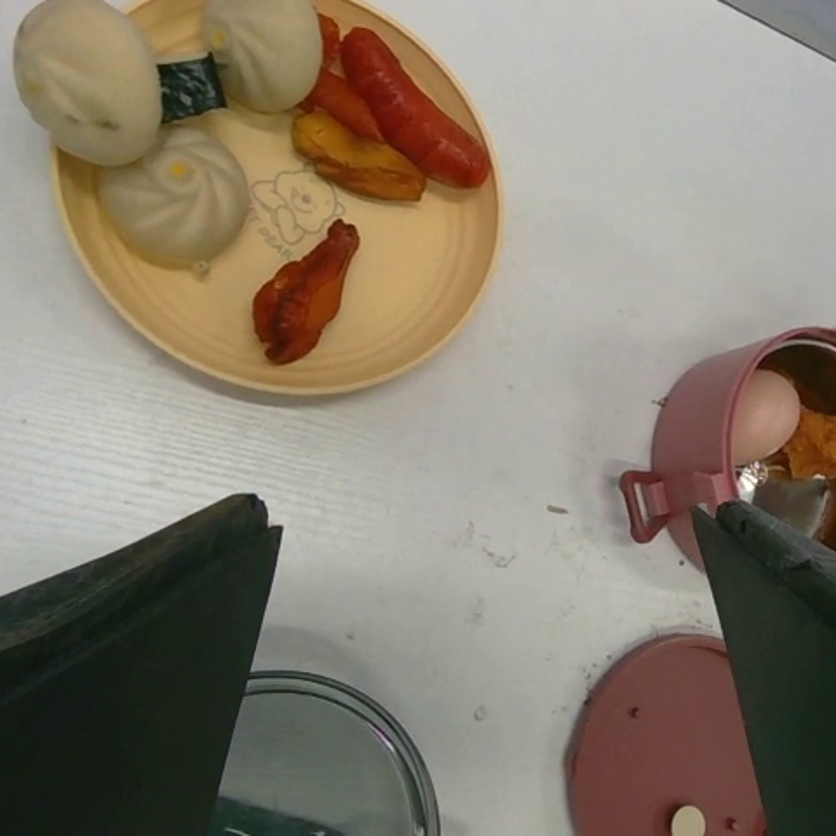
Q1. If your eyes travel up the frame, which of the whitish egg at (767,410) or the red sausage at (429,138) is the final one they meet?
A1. the red sausage

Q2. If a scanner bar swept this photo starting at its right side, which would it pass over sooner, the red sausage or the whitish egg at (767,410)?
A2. the whitish egg

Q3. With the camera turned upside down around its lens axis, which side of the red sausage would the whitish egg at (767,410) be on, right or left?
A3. left

